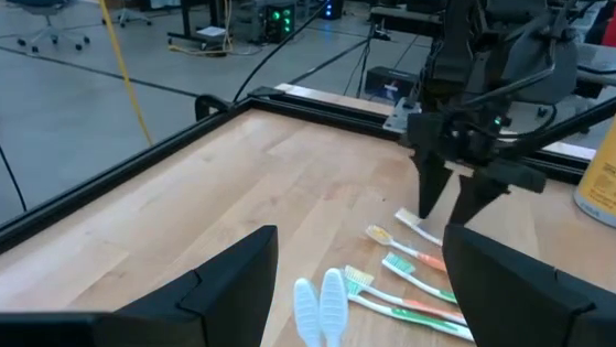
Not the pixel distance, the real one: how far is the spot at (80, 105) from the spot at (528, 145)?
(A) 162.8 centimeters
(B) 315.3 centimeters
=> (B)
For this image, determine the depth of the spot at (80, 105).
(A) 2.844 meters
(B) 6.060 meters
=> (A)
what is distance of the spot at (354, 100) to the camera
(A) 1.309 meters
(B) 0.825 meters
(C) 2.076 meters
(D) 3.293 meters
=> (B)
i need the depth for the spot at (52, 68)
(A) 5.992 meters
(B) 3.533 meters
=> (B)
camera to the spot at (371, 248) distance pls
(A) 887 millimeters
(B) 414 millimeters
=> (B)
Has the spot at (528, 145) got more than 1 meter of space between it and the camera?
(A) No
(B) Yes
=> (A)
